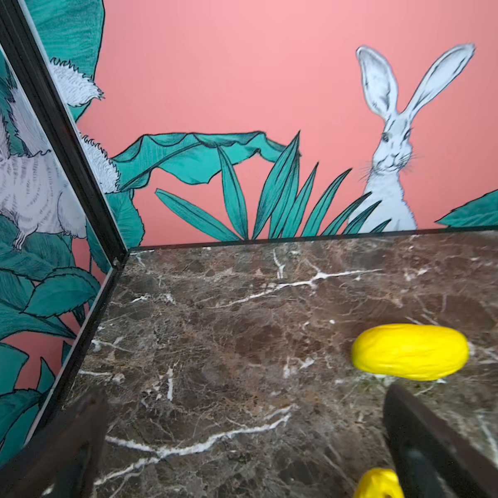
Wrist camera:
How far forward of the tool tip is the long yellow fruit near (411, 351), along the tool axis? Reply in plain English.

Projected onto the approach axis, the distance from the fingertips to the long yellow fruit near (411, 351) comes to 16.5 centimetres.

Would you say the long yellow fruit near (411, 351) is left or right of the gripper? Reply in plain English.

In the photo, the long yellow fruit near (411, 351) is found to the right of the gripper.

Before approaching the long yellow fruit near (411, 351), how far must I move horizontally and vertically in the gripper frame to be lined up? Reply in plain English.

In the gripper's own frame, pointing the fingers straight at the long yellow fruit near (411, 351) calls for a shift of 19.0 centimetres right and 15.8 centimetres down.

